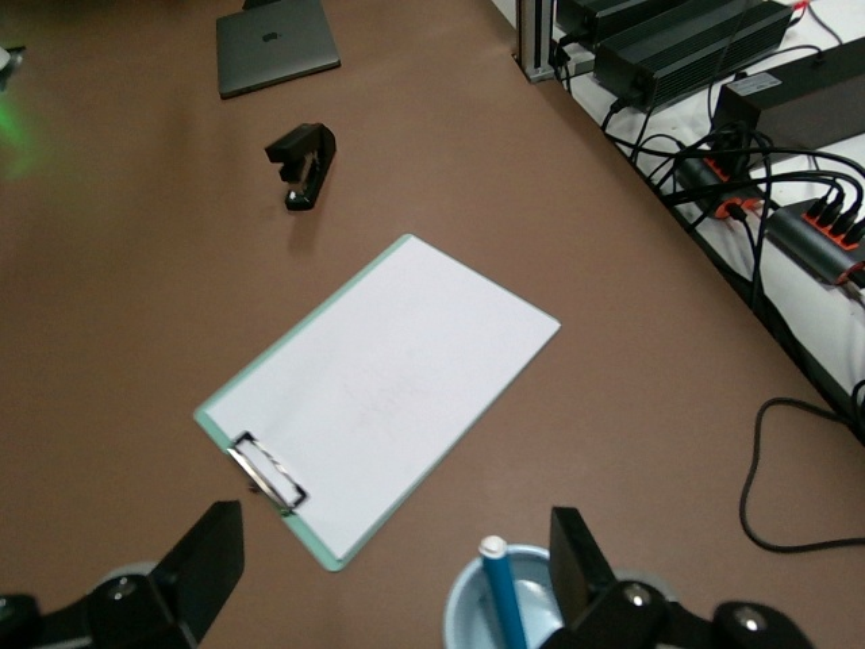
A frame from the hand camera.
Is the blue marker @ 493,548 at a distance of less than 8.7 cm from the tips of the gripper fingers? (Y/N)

N.

